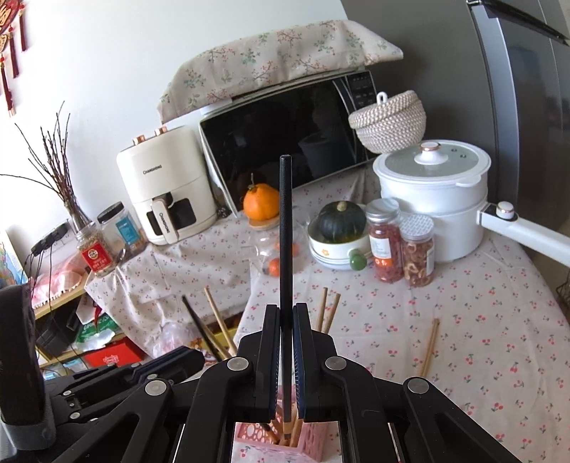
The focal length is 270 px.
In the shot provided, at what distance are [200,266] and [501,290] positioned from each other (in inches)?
28.28

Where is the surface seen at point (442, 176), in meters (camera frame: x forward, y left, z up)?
(0.367, -0.250, 0.102)

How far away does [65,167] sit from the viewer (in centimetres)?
67.9

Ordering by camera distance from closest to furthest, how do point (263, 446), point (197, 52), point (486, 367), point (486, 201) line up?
point (263, 446)
point (486, 367)
point (486, 201)
point (197, 52)

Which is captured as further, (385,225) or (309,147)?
(309,147)

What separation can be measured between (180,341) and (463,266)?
71.9 cm

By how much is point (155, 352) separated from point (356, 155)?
778 mm

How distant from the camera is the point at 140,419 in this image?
0.138 ft

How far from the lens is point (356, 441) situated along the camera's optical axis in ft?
0.130

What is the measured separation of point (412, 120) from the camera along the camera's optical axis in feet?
1.484

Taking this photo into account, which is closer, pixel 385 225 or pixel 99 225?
pixel 385 225

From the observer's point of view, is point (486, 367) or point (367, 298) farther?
point (367, 298)

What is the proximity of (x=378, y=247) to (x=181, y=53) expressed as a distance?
851mm

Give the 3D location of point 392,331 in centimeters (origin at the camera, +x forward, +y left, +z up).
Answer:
(38.3, -16.8, -14.5)

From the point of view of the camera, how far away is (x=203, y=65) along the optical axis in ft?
1.511

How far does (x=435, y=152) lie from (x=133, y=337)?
3.277ft

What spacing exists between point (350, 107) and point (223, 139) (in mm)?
316

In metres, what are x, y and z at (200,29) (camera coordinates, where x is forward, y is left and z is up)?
(0.654, 0.292, 0.713)

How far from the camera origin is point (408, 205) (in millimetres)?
417

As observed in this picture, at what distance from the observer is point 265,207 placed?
52.7 cm

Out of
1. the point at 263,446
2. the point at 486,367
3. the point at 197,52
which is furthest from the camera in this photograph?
the point at 197,52

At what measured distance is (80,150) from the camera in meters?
0.706

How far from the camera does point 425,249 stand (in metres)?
0.391
